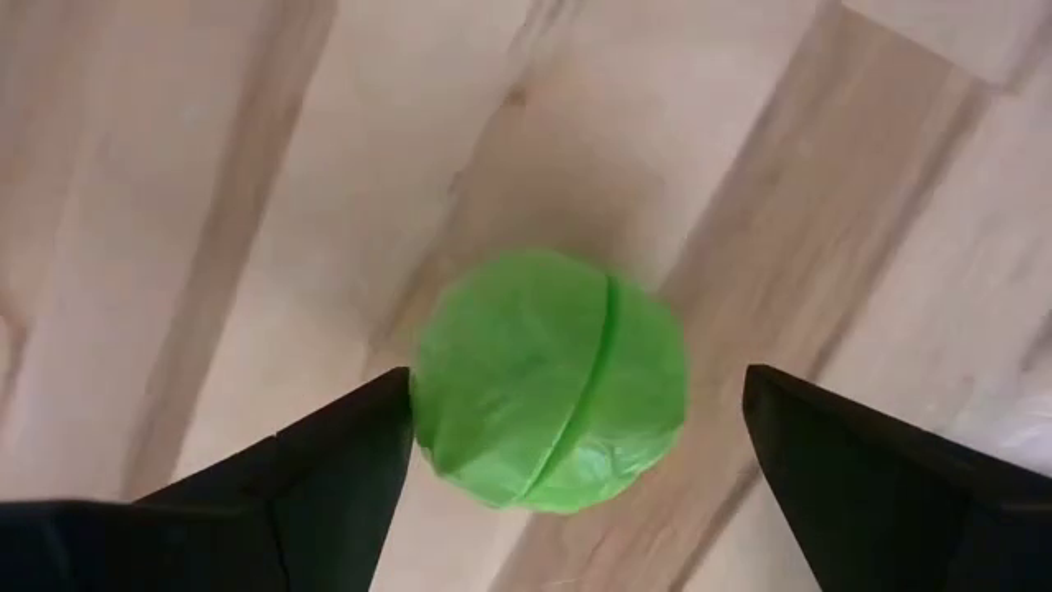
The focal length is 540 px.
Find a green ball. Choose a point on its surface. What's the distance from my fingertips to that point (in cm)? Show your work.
Where the fingertips would meet: pixel (587, 387), depth ≈ 10.9 cm
Green ball: pixel (551, 379), depth ≈ 9.1 cm
Forward = object depth − fingertip depth = 9.1 − 10.9 = -1.8 cm
Right of the fingertips ≈ -0.8 cm
Down from the fingertips ≈ -0.4 cm
Distance = √(forward² + right² + down²) = √((-1.8)² + (-0.8)² + (-0.4)²) = 2.0 cm
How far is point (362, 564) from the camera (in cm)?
8.2
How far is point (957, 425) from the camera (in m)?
0.122
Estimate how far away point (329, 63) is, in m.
0.112
